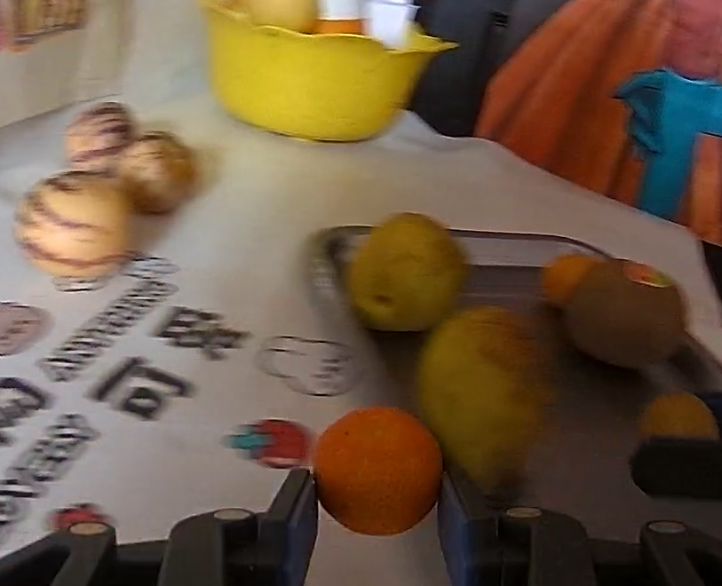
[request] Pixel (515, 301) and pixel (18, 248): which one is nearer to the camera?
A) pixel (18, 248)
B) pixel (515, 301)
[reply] A)
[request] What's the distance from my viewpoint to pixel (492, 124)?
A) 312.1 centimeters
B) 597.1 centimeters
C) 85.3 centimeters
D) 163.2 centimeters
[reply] C)
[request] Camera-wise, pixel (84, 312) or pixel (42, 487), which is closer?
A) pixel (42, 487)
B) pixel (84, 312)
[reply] A)
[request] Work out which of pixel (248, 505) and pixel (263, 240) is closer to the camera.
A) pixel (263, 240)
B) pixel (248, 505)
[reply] B)
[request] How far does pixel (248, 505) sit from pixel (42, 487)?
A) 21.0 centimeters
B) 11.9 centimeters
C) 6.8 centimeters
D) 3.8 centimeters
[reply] C)
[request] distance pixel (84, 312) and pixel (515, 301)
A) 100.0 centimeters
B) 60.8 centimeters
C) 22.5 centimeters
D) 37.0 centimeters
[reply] C)
